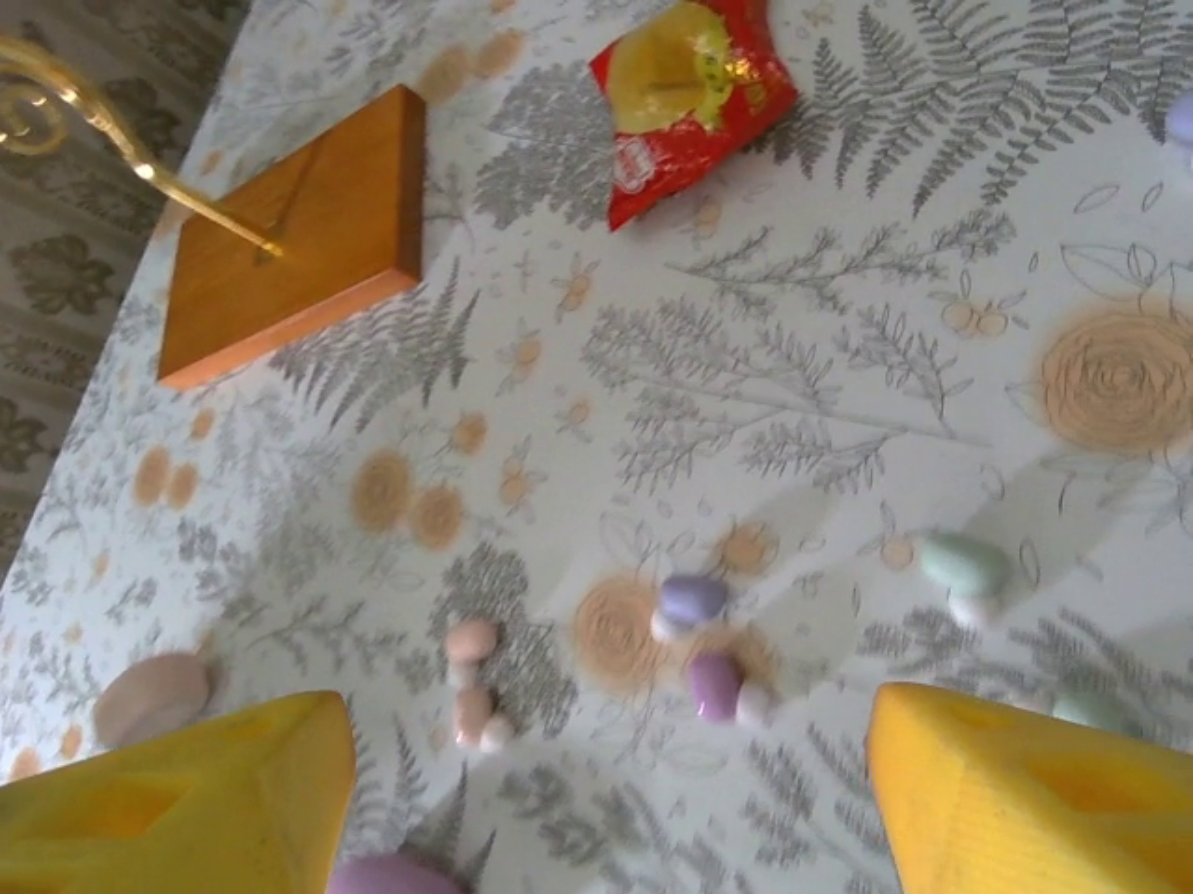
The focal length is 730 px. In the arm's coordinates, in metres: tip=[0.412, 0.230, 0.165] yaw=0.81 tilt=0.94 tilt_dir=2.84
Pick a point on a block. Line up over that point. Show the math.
Block: pixel (299, 224)
Going straight down, the gripper lands at: (867, 720)
Gap right in the image ≈ -0.271 m
Gap up in the image ≈ 0.269 m
Image right, in the arm's axes = (cos(yaw), sin(yaw)) = (cos(0.81), sin(0.81)) = (0.689, 0.724)
Image up, in the arm's axes = (-sin(yaw), cos(yaw)) = (-0.724, 0.689)
Move = gap right × image right + gap up × image up = -0.271 × (0.689, 0.724) + 0.269 × (-0.724, 0.689) = (-0.381, -0.011) m
New position = tip + move = (0.412, 0.230) + (-0.381, -0.011) = (0.031, 0.219) m
Length of the move = √((-0.381)² + (-0.011)²) = 0.381 m
Lined up already (within 0.02 m)? 0.381 ≥ 0.02, so no
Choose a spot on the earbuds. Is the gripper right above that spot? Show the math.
Earbuds: pixel (694, 600)
Going straight down, the gripper lands at: (867, 720)
Gap right in the image ≈ -0.046 m
Gap up in the image ≈ 0.037 m
Image right, in the arm's axes = (cos(yaw), sin(yaw)) = (cos(0.81), sin(0.81)) = (0.689, 0.724)
Image up, in the arm's axes = (-sin(yaw), cos(yaw)) = (-0.724, 0.689)
Move = gap right × image right + gap up × image up = -0.046 × (0.689, 0.724) + 0.037 × (-0.724, 0.689) = (-0.058, -0.008) m
New position = tip + move = (0.412, 0.230) + (-0.058, -0.008) = (0.354, 0.222) m
Length of the move = √((-0.058)² + (-0.008)²) = 0.059 m
Lined up (within 0.02 m)? 0.059 ≥ 0.02, so no
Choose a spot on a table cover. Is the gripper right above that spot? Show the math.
Table cover: pixel (895, 373)
Going straight down, the gripper lands at: (867, 720)
Gap right in the image ≈ 0.024 m
Gap up in the image ≈ 0.104 m
Image right, in the arm's axes = (cos(yaw), sin(yaw)) = (cos(0.81), sin(0.81)) = (0.689, 0.724)
Image up, in the arm's axes = (-sin(yaw), cos(yaw)) = (-0.724, 0.689)
Move = gap right × image right + gap up × image up = 0.024 × (0.689, 0.724) + 0.104 × (-0.724, 0.689) = (-0.059, 0.089) m
New position = tip + move = (0.412, 0.230) + (-0.059, 0.089) = (0.353, 0.319) m
Length of the move = √((-0.059)² + 0.089²) = 0.107 m
Lined up (within 0.02 m)? 0.107 ≥ 0.02, so no
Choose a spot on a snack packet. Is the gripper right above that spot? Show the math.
Snack packet: pixel (686, 84)
Going straight down, the gripper lands at: (867, 720)
Gap right in the image ≈ -0.028 m
Gap up in the image ≈ 0.229 m
Image right, in the arm's axes = (cos(yaw), sin(yaw)) = (cos(0.81), sin(0.81)) = (0.689, 0.724)
Image up, in the arm's axes = (-sin(yaw), cos(yaw)) = (-0.724, 0.689)
Move = gap right × image right + gap up × image up = -0.028 × (0.689, 0.724) + 0.229 × (-0.724, 0.689) = (-0.185, 0.138) m
New position = tip + move = (0.412, 0.230) + (-0.185, 0.138) = (0.227, 0.368) m
Length of the move = √((-0.185)² + 0.138²) = 0.231 m
Lined up (within 0.02 m)? 0.231 ≥ 0.02, so no
